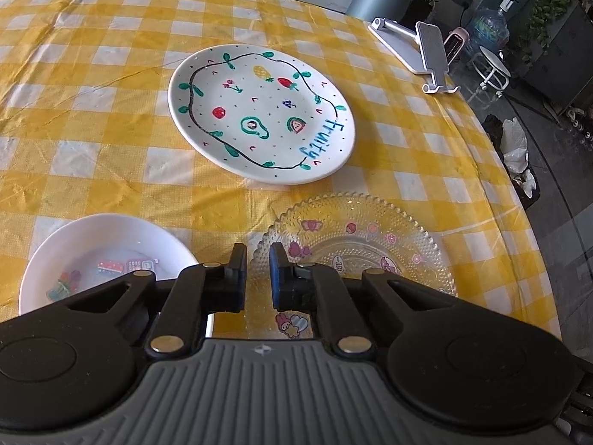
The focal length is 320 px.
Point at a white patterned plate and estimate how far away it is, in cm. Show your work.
Pixel: (256, 110)
Edges: (169, 89), (354, 139)
Size in pixels = √((354 − 169)² + (139 − 89)²) = 192 px
Physical size ≈ 14.2 cm
Distance = focal length × physical size / size in pixels = 320 × 14.2 / 192 = 23.7 cm
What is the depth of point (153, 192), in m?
0.181
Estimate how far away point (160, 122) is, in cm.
21.2
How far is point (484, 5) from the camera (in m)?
1.558
